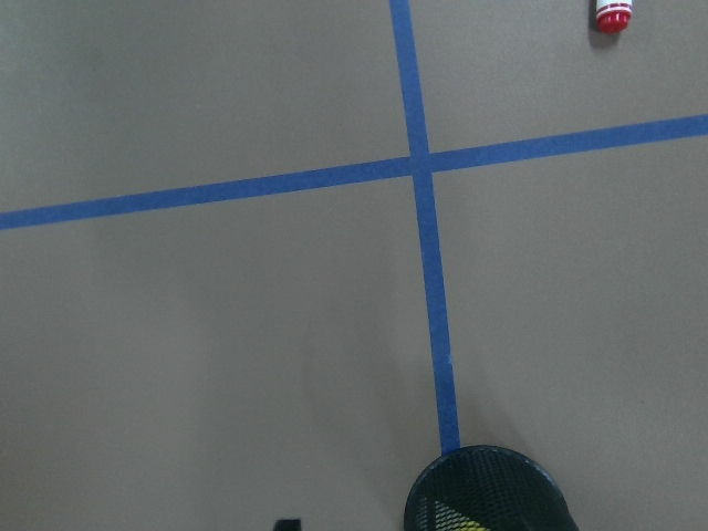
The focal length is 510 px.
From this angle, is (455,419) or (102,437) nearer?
(455,419)

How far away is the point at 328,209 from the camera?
27.3 cm

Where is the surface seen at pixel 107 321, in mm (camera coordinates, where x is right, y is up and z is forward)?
(-141, -33, 291)

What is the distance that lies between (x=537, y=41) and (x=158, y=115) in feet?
0.679

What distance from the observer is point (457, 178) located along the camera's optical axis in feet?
0.867

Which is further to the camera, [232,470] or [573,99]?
[232,470]

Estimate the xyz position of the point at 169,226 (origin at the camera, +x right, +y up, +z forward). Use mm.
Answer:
(-103, 21, 286)

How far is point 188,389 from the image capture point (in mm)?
284

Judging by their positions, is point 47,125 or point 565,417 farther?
point 47,125

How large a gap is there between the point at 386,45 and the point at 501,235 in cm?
11.7

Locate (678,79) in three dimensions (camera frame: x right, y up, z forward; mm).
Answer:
(159, 91, 249)

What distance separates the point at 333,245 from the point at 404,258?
0.126ft

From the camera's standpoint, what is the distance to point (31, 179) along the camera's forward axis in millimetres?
298

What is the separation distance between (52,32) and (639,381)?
1.228 ft

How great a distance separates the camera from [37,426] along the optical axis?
0.974ft

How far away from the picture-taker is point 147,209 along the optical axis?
288 millimetres

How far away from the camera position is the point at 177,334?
28.5cm

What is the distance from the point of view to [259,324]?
0.278 m

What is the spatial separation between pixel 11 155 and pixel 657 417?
15.01 inches

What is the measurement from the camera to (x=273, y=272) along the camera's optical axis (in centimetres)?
27.7

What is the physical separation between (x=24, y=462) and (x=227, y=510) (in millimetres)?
126
